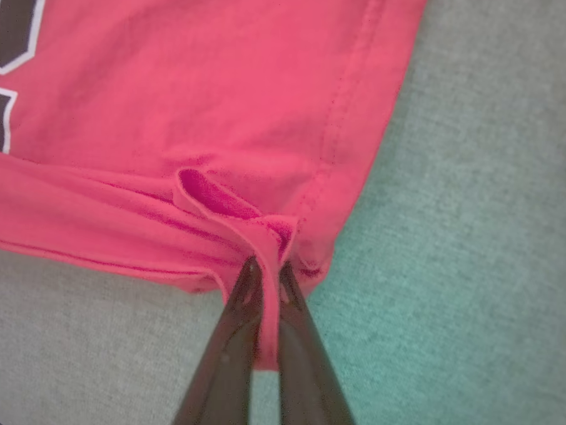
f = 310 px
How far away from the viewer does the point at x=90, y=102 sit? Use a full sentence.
From where the picture was taken, the point at x=90, y=102 is about 12.0cm away.
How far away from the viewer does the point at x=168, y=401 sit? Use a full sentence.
From where the picture was taken, the point at x=168, y=401 is about 12.8cm away.
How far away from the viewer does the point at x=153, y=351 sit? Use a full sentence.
From where the picture was taken, the point at x=153, y=351 is about 12.6cm away.
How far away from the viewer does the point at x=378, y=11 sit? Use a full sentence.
From where the picture was taken, the point at x=378, y=11 is about 10.6cm away.
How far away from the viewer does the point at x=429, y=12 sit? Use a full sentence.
From where the picture was taken, the point at x=429, y=12 is about 11.1cm away.
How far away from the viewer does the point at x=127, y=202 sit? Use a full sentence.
From where the picture was taken, the point at x=127, y=202 is about 11.4cm away.
